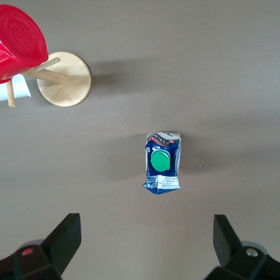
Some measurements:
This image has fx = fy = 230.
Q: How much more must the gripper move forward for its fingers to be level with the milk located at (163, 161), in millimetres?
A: The milk located at (163, 161) is 191 millimetres ahead.
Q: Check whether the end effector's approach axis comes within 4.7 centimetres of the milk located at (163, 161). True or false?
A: True.
